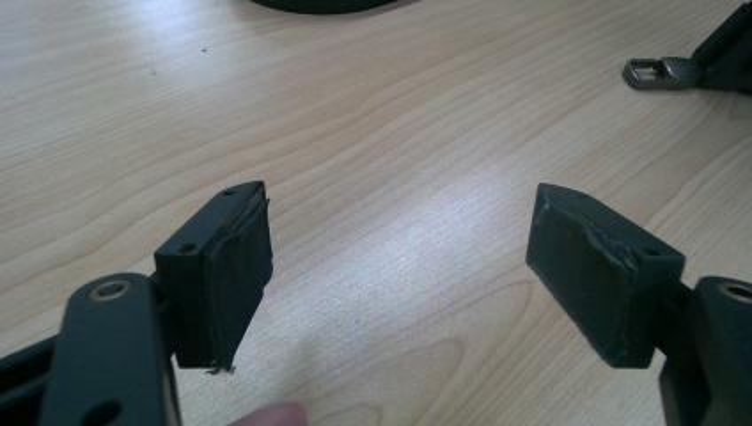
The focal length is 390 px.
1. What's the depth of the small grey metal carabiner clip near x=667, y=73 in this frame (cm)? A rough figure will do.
23 cm or so.
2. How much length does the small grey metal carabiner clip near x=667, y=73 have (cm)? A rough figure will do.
4 cm.
